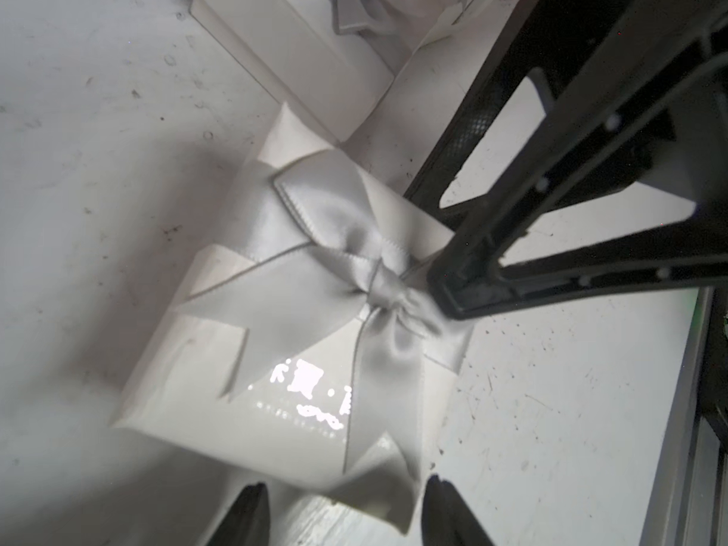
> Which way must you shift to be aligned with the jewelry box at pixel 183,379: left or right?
left
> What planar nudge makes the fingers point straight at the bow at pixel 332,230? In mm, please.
3 mm to the left and 55 mm up
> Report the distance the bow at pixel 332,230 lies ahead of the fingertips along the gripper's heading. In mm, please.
about 23 mm
